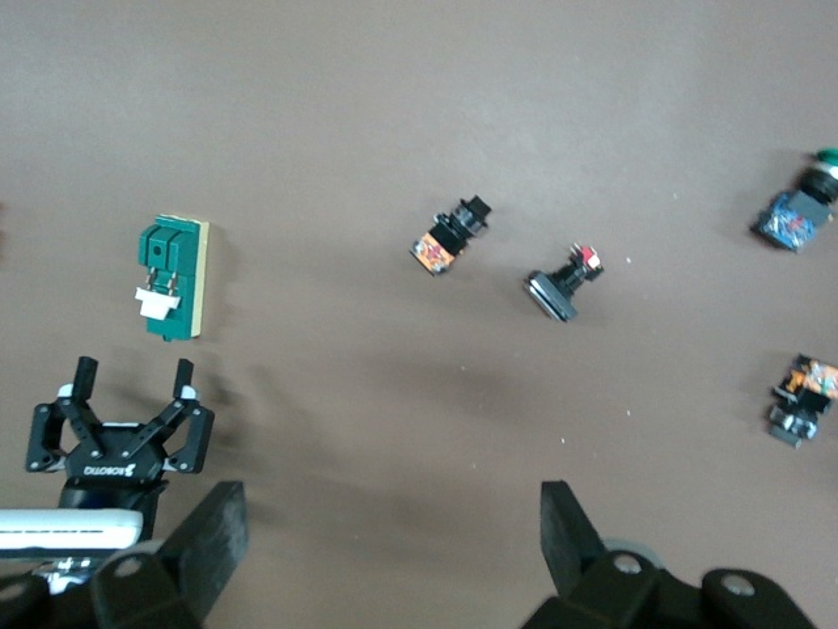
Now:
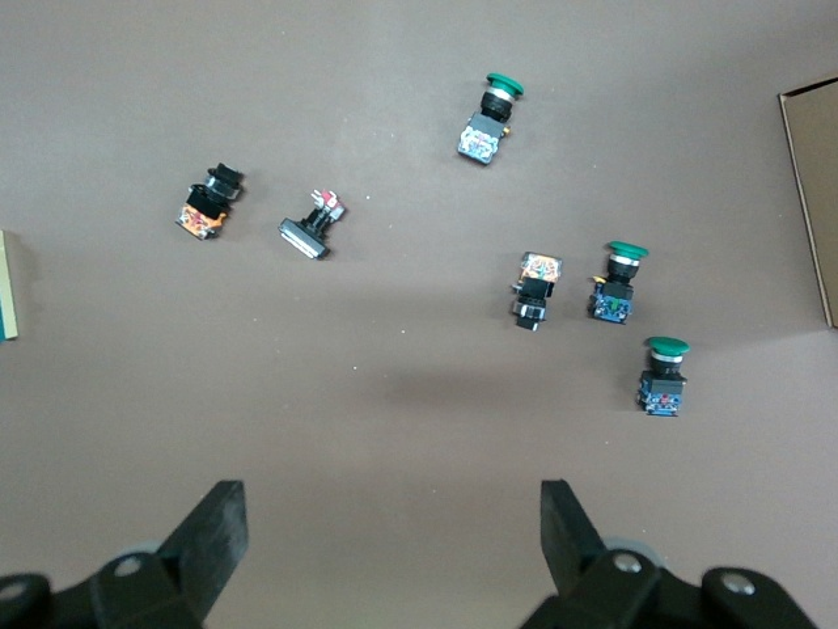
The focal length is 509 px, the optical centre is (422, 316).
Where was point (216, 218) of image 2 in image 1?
[455, 254]
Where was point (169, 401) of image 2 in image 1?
[346, 434]
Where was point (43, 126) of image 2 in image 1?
[279, 119]
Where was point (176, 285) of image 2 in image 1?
[383, 314]
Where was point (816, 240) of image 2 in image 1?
out of view
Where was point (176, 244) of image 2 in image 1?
[394, 270]
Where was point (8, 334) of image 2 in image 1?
[193, 332]
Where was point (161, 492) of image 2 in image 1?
[314, 523]
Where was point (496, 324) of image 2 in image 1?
[741, 426]
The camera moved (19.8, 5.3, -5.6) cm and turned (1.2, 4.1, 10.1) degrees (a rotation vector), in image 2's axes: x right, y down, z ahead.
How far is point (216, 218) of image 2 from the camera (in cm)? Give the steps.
In image 1: (455, 254)
Lens distortion: small
Without the rotation = (455, 254) rotated by (-1.2, -4.1, -10.1) degrees = (408, 263)
Shift in x = 408 − 216 = 192 px
Pixels from centre = 408 − 422 = -14 px
Depth = (focal length × move right − pixels from centre × move ahead) / shift = (509 × 19.8 − (-14) × (-5.6)) / 192 = (10078.2 − 78.4) / 192 = 9999.8 / 192 = 52.1 cm
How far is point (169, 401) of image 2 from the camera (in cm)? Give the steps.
In image 1: (346, 434)
Lens distortion: small
Without the rotation = (346, 434) rotated by (-1.2, -4.1, -10.1) degrees = (331, 462)
Shift in x = 331 − 169 = 162 px
Pixels from centre = 331 − 422 = -91 px
Depth = (focal length × move right − pixels from centre × move ahead) / shift = (509 × 19.8 − (-91) × (-5.6)) / 162 = (10078.2 − 509.6) / 162 = 9568.6 / 162 = 59.1 cm
